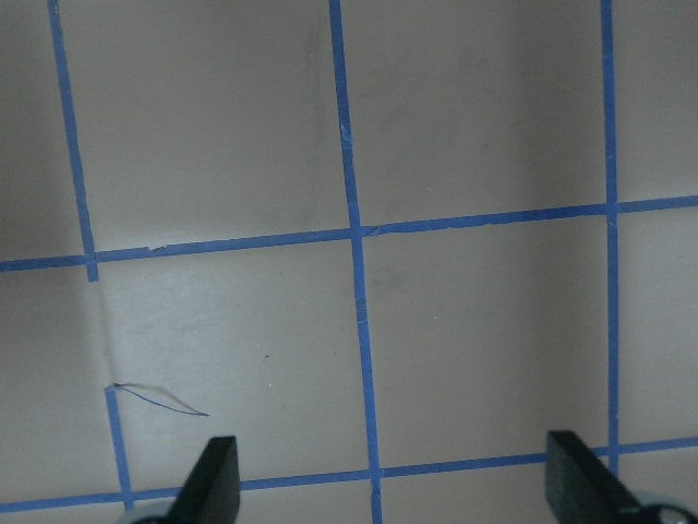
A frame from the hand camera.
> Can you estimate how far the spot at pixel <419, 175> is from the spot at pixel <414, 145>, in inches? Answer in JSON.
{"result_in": 1.1}
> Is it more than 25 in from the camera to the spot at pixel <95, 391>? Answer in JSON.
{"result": false}
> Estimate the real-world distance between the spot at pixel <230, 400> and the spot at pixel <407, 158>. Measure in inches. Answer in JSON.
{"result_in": 11.2}
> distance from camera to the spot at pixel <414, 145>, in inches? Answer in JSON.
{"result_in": 18.2}
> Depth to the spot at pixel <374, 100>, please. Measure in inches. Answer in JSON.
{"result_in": 17.9}
